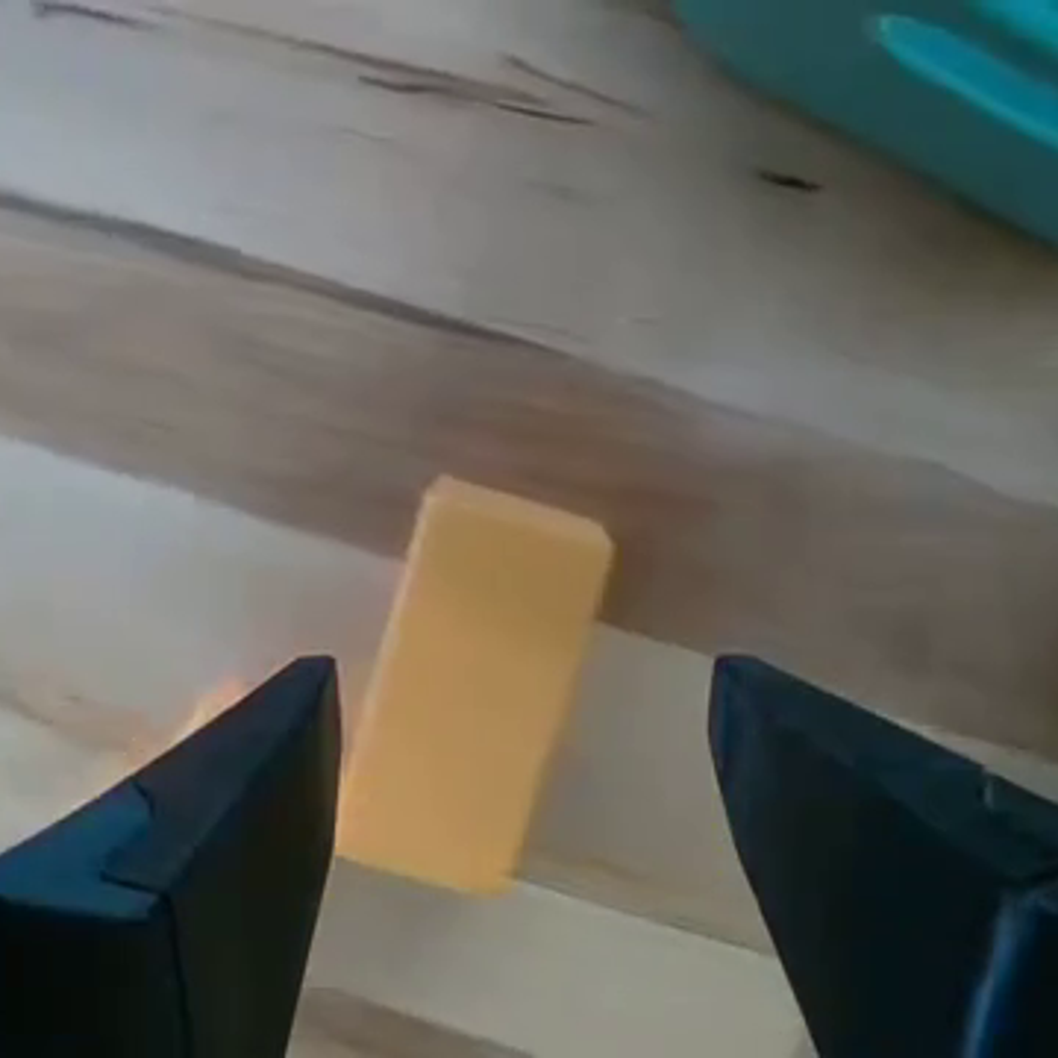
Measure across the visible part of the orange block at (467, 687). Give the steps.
True span ≈ 3.0 cm
Edges: (379, 663), (566, 716)
Apparent span = √((566 − 379)² + (716 − 663)²) = 194 px
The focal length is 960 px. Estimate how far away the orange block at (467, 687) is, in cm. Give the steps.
Distance from the camera = focal length × true span ÷ apparent span = 960 × 3.0 ÷ 194 = 14.8 cm
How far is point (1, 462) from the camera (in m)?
0.174
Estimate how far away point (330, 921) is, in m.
0.188
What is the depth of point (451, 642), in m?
0.148
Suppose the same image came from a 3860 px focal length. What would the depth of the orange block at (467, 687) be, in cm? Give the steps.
Distance from the camera = focal length × true span ÷ apparent span = 3860 × 3.0 ÷ 194 = 59.7 cm
